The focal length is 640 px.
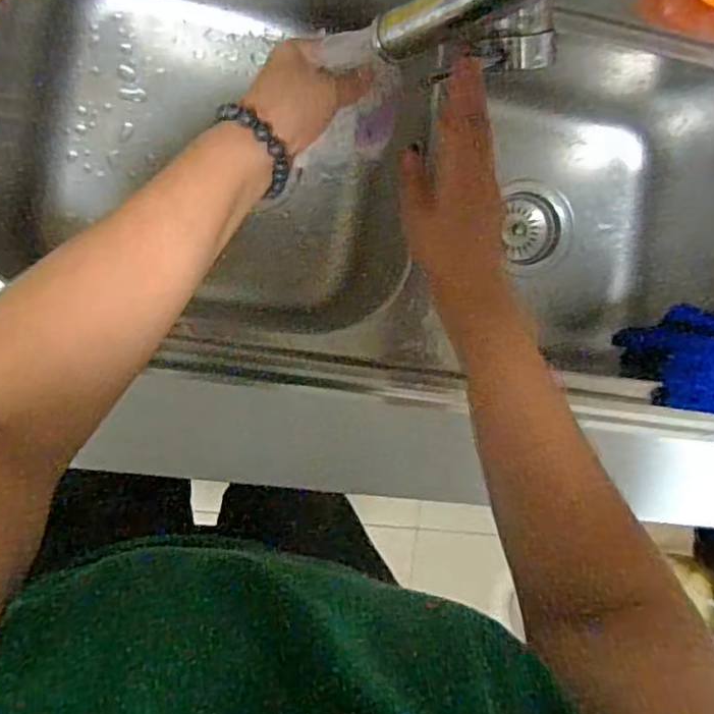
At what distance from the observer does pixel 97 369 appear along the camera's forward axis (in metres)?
0.305

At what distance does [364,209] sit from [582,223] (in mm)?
269

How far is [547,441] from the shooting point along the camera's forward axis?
43.2 centimetres

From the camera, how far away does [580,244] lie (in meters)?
0.768

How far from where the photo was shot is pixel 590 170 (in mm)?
752

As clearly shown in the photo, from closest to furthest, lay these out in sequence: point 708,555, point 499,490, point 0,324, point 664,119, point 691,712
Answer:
point 0,324, point 691,712, point 499,490, point 664,119, point 708,555

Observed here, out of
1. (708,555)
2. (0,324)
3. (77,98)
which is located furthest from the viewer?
(708,555)

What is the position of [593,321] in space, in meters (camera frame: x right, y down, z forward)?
(0.276, -0.047, 0.770)

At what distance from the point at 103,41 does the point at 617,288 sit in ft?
2.095

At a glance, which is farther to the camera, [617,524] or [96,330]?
[617,524]

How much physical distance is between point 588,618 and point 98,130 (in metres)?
0.611

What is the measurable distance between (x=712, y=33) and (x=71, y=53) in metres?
0.635

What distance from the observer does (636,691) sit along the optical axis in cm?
39.2

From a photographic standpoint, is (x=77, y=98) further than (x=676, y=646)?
Yes

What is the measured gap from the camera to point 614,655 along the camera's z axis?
1.316ft

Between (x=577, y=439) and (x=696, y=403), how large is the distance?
29.5 cm

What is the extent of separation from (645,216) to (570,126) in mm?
135

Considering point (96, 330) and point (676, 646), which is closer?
point (96, 330)

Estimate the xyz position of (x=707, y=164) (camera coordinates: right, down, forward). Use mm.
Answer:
(367, -206, 670)

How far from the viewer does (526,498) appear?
1.426ft

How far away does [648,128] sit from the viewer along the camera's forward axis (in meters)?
0.719

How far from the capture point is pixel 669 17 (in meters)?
0.587

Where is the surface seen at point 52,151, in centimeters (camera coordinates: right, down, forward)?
(-31.3, -21.2, 62.4)
